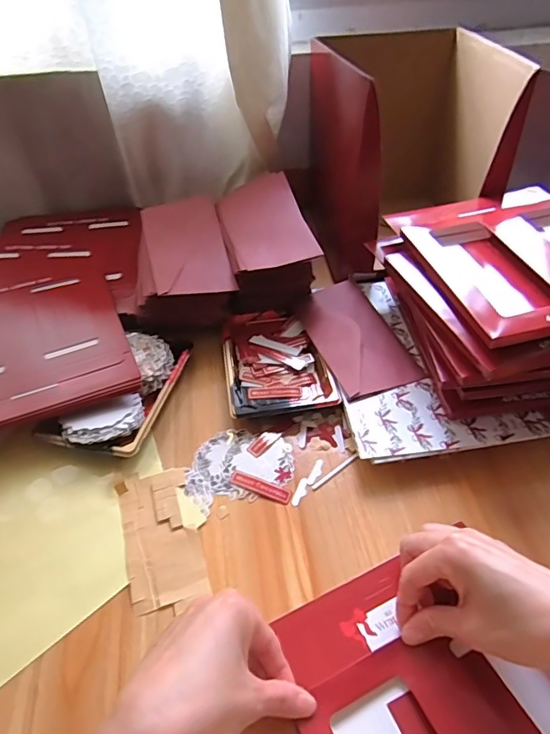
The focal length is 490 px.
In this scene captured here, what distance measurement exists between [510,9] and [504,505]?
28.87 inches

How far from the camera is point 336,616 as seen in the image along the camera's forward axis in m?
0.372

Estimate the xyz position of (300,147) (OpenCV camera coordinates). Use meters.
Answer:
(0.041, -0.355, 0.789)

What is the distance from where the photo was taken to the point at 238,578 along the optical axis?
0.392 meters

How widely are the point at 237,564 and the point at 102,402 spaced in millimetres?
217

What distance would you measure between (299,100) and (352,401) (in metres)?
0.497

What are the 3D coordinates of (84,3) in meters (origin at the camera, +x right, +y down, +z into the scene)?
(-0.225, -0.429, 0.577)

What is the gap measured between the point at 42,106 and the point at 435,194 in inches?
23.39

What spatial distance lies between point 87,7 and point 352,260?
0.439 metres

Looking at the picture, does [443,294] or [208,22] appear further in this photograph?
[208,22]

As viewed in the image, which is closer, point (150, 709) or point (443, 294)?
point (150, 709)

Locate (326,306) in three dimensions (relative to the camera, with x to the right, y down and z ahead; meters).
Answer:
(0.062, -0.073, 0.589)

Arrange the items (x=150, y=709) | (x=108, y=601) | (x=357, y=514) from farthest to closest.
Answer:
(x=357, y=514), (x=108, y=601), (x=150, y=709)

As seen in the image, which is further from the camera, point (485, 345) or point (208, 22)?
point (208, 22)

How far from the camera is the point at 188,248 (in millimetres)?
593

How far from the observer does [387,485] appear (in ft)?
1.461

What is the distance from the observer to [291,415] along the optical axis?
20.19 inches

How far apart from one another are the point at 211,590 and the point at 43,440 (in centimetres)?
22.2

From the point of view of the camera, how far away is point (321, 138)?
2.323 feet

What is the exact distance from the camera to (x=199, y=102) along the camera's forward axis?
0.658 m

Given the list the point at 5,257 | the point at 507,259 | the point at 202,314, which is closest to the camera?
the point at 507,259

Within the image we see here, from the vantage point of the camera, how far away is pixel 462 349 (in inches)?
16.85

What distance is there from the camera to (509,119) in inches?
21.04
